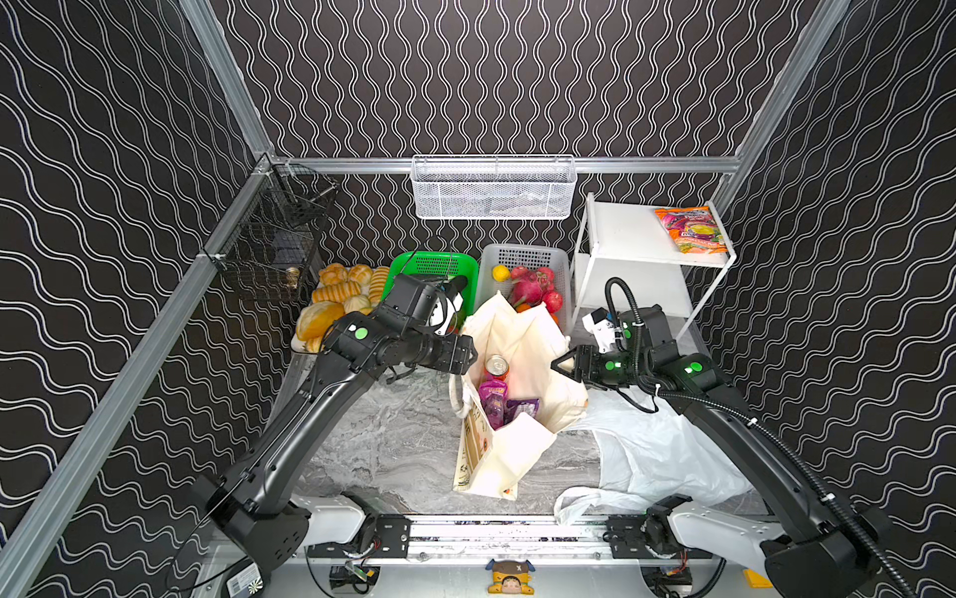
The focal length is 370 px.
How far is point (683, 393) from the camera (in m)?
0.509
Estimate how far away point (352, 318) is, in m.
0.475
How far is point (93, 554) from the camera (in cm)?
52.1
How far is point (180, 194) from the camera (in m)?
0.674
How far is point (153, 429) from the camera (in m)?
0.620
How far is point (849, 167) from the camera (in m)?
0.666
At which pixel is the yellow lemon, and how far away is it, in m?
(500, 272), 1.176 m
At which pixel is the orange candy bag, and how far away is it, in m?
(692, 230), 0.811 m
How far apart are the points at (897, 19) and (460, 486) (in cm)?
113.3
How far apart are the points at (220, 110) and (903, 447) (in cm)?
139.2
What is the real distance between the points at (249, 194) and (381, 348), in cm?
64.1
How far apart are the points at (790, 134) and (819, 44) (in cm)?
16.1
